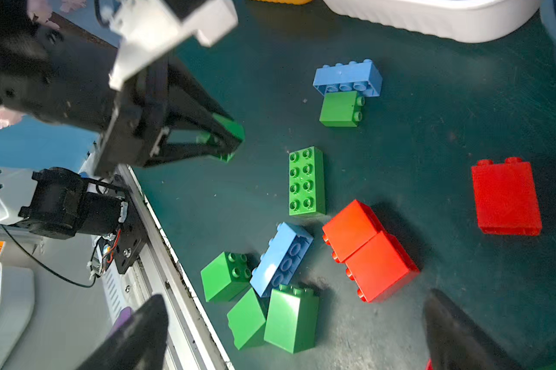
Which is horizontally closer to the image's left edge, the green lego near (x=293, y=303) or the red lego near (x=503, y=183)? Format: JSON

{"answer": "the green lego"}

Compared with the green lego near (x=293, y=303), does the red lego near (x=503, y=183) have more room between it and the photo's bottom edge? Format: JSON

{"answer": "yes"}

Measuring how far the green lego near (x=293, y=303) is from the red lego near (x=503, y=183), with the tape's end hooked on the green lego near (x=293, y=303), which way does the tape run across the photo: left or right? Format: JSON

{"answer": "right"}

